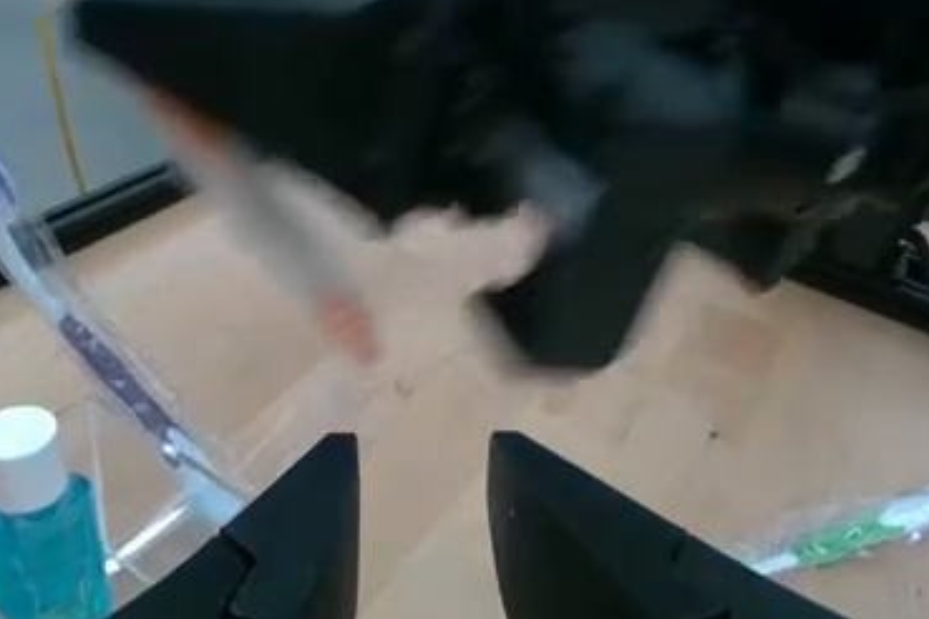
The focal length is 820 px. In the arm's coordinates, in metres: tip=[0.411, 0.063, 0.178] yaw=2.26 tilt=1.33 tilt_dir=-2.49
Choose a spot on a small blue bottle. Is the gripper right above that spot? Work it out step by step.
Small blue bottle: at (31, 537)
Where the gripper would land: below the picture
Gap right in the picture ≈ -0.081 m
Gap up in the picture ≈ 0.073 m
Picture right, in the arm's axes = (cos(yaw), sin(yaw)) = (cos(2.26), sin(2.26)) = (-0.636, 0.772)
Picture up, in the arm's axes = (-sin(yaw), cos(yaw)) = (-0.772, -0.636)
Move = gap right × picture right + gap up × picture up = -0.081 × (-0.636, 0.772) + 0.073 × (-0.772, -0.636) = (-0.005, -0.109) m
New position = tip + move = (0.411, 0.063) + (-0.005, -0.109) = (0.406, -0.046) m
Length of the move = √((-0.005)² + (-0.109)²) = 0.109 m
Lined up (within 0.02 m)? 0.109 ≥ 0.02, so no
